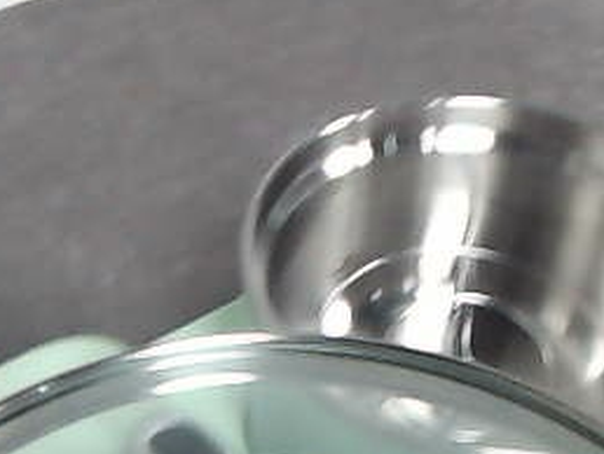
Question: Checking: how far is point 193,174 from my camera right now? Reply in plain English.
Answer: About 56.6 centimeters from the camera.

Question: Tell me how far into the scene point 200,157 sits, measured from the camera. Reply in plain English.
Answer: About 57.5 centimeters from the camera.

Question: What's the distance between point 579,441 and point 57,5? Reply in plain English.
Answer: They're about 55.4 centimeters apart.

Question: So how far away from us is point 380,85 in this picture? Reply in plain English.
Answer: Maybe 63.0 centimeters.

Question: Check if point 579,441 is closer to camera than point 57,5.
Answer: Yes.

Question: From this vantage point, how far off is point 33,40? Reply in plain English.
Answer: I'd estimate 64.3 centimeters.

